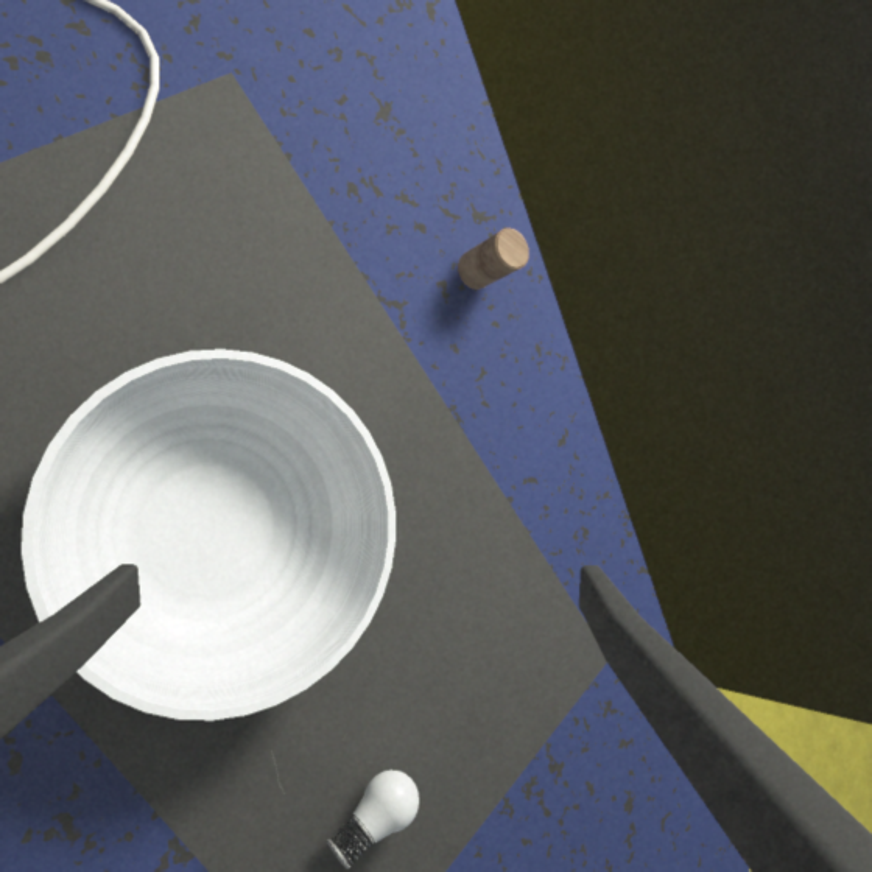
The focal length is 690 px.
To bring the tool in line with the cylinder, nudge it right.
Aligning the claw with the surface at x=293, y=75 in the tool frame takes 5 cm left and 16 cm up.
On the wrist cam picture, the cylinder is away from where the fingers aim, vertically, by 8 cm up.
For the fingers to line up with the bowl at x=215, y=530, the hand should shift 7 cm left.
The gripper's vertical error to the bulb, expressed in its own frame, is 14 cm down.
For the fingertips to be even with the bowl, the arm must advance 12 cm.
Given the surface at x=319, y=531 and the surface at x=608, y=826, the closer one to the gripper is the surface at x=319, y=531.
